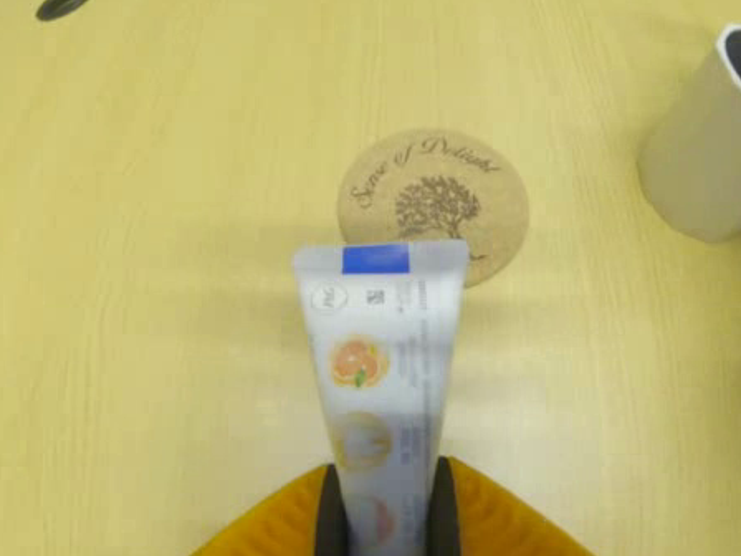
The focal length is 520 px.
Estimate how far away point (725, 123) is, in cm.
22.1
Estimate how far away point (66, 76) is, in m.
0.37
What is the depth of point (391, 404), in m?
0.11
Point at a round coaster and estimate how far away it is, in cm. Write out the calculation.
Location: (434, 186)
Edge pixels: (349, 168), (524, 230)
Size in pixels = √((524 − 349)² + (230 − 168)²) = 186 px
Real size ≈ 11.3 cm
Distance from the camera = focal length × real size ÷ size in pixels = 520 × 11.3 ÷ 186 = 31.6 cm
